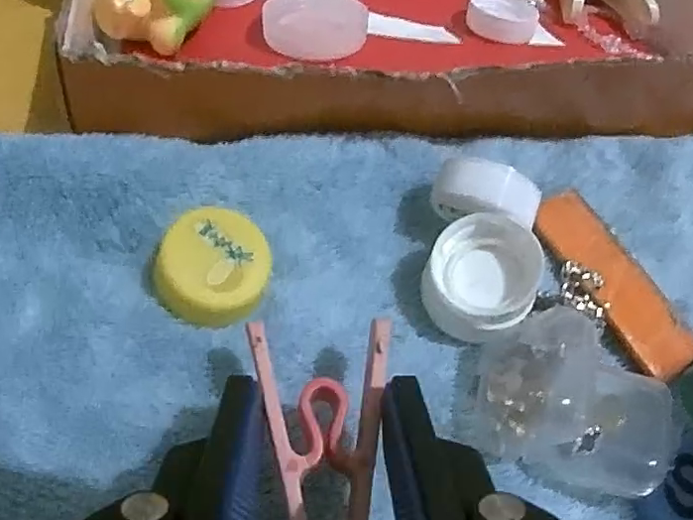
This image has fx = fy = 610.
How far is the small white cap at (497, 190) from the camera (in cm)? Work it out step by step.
Physical size ≈ 3.0 cm
Opposite edges: (433, 185), (542, 195)
Size in the image = √((542 - 433)² + (195 - 185)²) = 109 px
Depth = focal length × physical size / size in the image = 610 × 3.0 / 109 = 16.8 cm
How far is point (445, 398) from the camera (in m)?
0.147
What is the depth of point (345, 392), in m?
0.130
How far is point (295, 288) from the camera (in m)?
0.159
